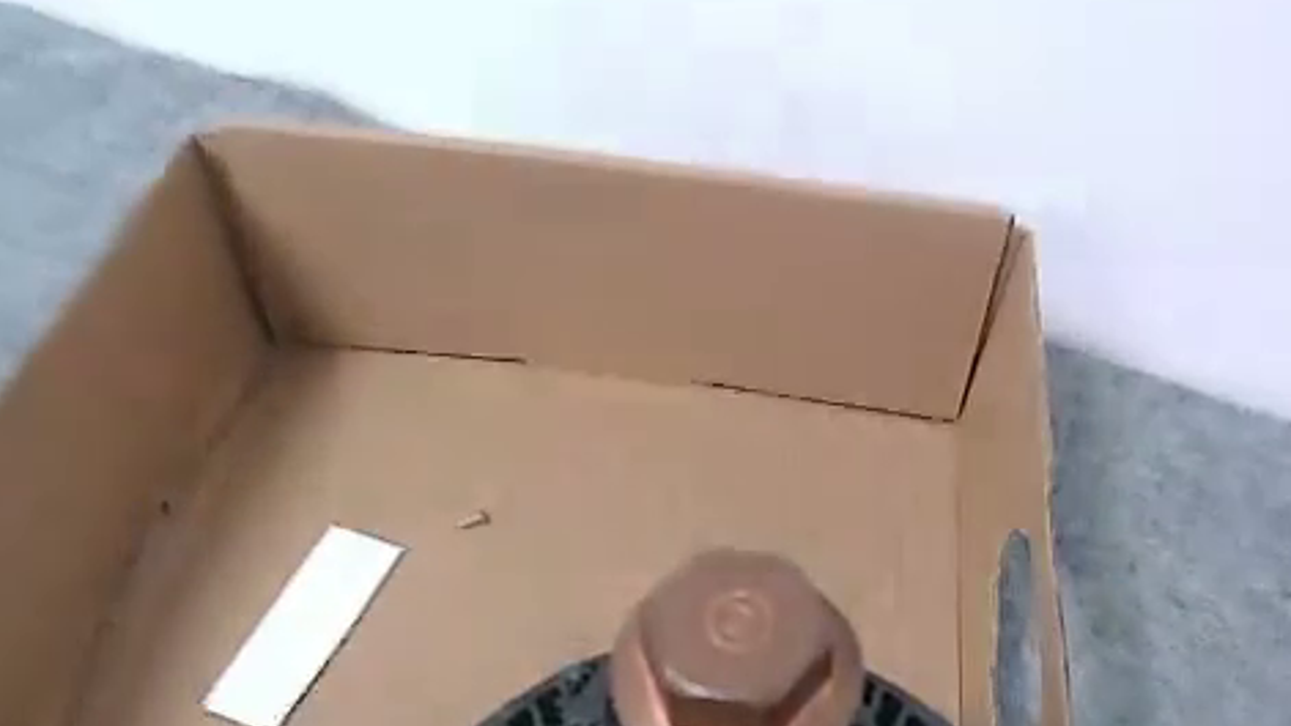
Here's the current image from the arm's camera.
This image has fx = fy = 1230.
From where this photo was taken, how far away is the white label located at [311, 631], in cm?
27.0 centimetres
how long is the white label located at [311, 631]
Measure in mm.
51 millimetres
